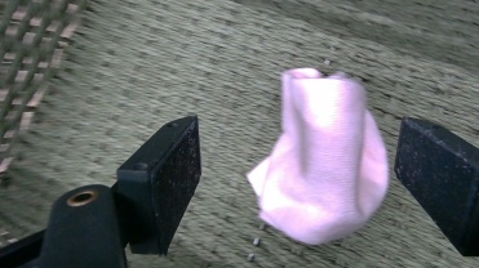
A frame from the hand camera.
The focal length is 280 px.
Q1. Judging by the image, how wide do you think the pink cloth is, in mm? No need to be exact.
A1. 63

